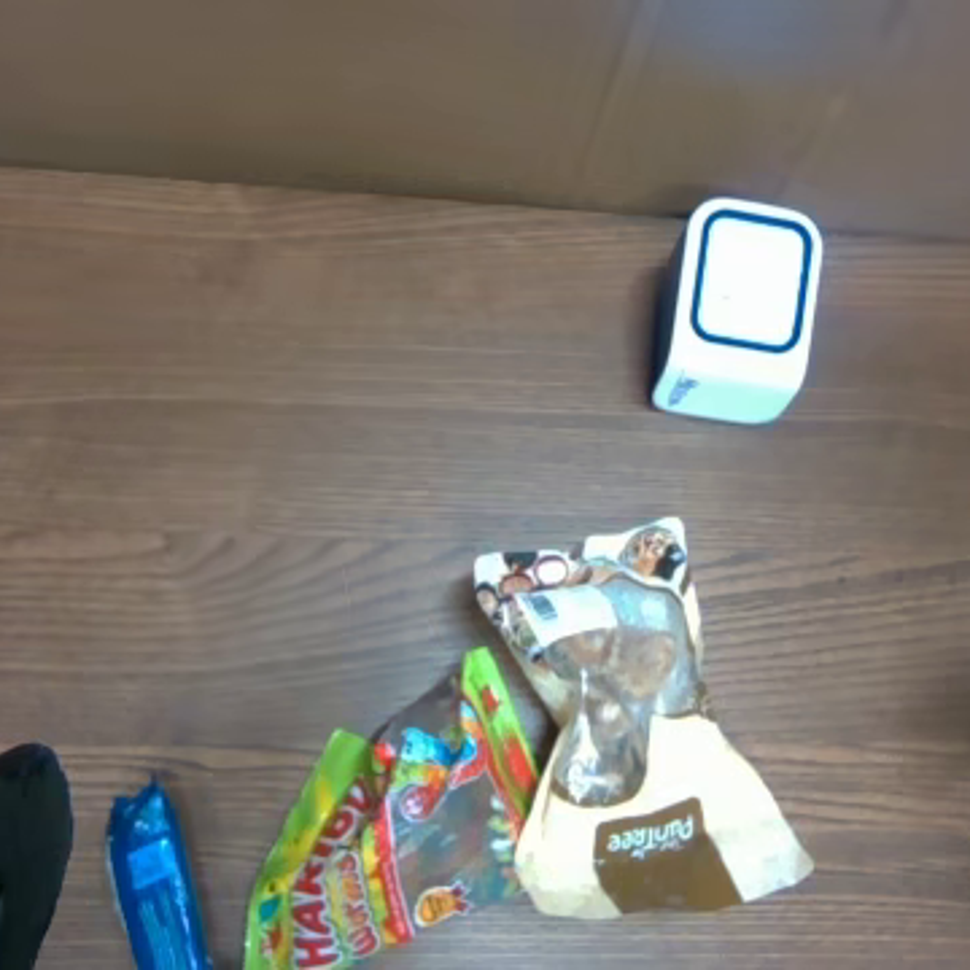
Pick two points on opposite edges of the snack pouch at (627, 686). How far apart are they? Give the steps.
True size ≈ 20.8 cm
Endpoints: (598, 538), (672, 905)
Size in pixels = √((672 - 598)² + (905 - 538)²) = 374 px
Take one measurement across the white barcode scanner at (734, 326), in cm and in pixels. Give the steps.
True size ≈ 13.7 cm
Endpoints: (721, 417), (752, 204)
Size in pixels = √((752 - 721)² + (417 - 204)²) = 215 px
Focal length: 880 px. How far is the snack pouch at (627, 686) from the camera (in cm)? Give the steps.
Depth = focal length × true size / size in pixels = 880 × 20.8 / 374 = 48.9 cm
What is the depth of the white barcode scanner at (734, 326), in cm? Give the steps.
Depth = focal length × true size / size in pixels = 880 × 13.7 / 215 = 56.1 cm
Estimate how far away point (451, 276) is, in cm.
60.8
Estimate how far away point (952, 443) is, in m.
0.624
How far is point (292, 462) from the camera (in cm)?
55.0
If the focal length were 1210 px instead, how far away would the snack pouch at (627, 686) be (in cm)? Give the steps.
Depth = focal length × true size / size in pixels = 1210 × 20.8 / 374 = 67.3 cm
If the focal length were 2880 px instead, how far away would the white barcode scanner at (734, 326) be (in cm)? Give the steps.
Depth = focal length × true size / size in pixels = 2880 × 13.7 / 215 = 183.5 cm
